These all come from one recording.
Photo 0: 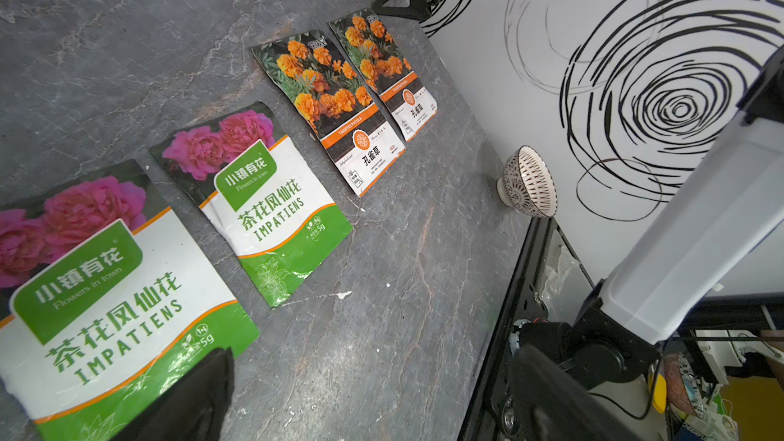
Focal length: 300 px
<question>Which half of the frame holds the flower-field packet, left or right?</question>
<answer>Left.</answer>
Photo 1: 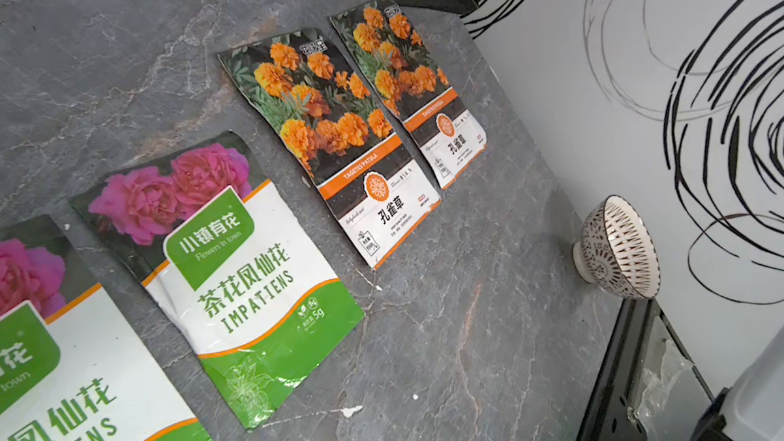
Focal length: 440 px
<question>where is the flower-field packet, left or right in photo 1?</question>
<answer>Left.</answer>
